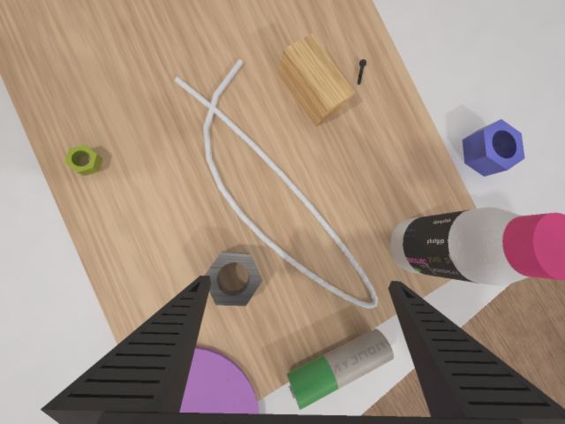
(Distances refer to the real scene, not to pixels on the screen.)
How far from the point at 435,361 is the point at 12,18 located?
29.9 cm

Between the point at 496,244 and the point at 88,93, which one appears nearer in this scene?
the point at 496,244

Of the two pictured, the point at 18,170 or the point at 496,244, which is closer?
the point at 496,244

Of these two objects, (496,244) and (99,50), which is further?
(99,50)

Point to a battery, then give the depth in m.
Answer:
(339,367), 0.161 m

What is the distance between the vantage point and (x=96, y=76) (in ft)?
0.575

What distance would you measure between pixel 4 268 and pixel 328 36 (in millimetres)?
282

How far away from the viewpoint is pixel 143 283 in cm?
16.4

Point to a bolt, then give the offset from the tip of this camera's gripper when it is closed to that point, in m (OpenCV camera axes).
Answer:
(361, 70), offset (0.058, -0.145, 0.110)

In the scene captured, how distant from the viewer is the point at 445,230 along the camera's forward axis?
5.90 inches

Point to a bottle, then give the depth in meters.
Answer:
(482, 246), 0.129 meters

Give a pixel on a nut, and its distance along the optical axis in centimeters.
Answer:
(233, 295), 15.8 centimeters

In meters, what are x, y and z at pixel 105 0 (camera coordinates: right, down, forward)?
(-0.128, -0.153, 0.183)

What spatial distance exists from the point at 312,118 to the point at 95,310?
199 millimetres

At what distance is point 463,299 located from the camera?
20.8 cm

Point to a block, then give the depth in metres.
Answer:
[314,79], 0.177 metres

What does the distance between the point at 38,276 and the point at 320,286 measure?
18.1cm

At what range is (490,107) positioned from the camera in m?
0.239

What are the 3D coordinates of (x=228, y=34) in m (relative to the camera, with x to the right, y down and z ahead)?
(-0.042, -0.138, 0.197)

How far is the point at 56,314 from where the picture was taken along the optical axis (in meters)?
0.156

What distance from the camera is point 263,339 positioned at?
173mm

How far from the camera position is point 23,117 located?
0.164 meters
